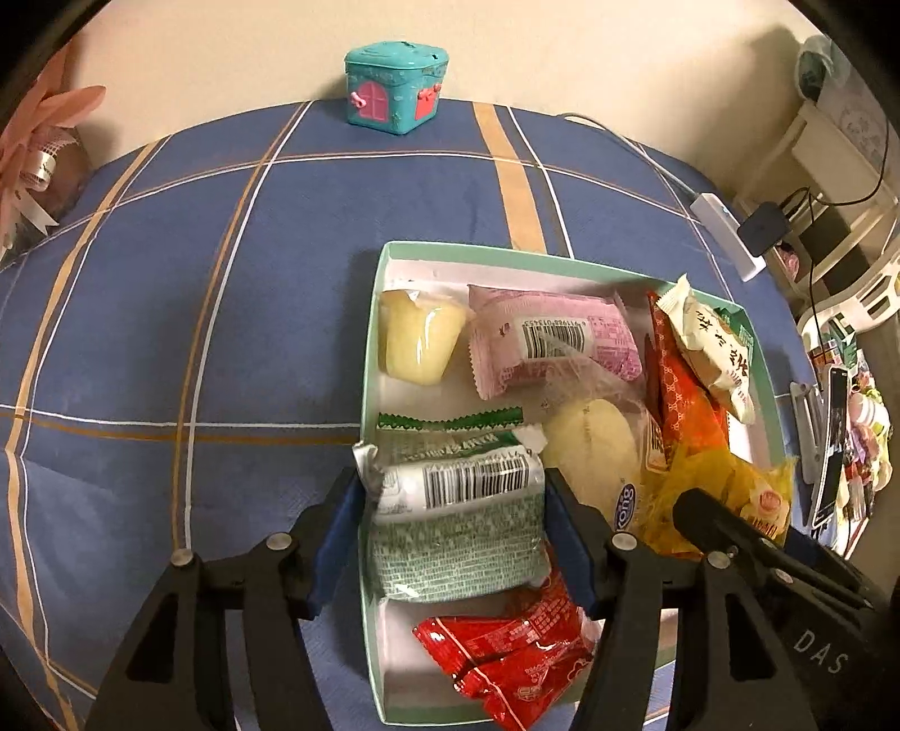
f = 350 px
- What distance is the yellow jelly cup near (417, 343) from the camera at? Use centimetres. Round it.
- 15 cm
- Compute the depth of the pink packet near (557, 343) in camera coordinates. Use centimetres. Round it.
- 15 cm
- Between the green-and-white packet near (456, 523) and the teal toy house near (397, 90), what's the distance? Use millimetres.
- 313 mm
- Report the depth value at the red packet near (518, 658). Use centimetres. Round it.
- 9 cm
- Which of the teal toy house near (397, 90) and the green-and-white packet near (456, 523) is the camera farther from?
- The teal toy house
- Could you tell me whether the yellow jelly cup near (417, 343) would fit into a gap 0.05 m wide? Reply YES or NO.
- YES
